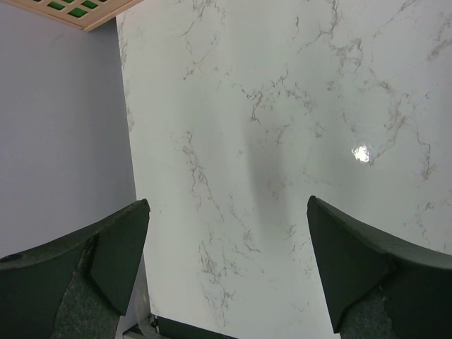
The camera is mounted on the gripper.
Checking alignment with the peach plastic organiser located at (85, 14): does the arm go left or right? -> Left
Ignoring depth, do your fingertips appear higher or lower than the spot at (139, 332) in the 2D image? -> Higher
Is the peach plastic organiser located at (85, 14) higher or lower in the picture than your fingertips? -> Higher
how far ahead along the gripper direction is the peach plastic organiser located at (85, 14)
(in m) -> 0.254 m
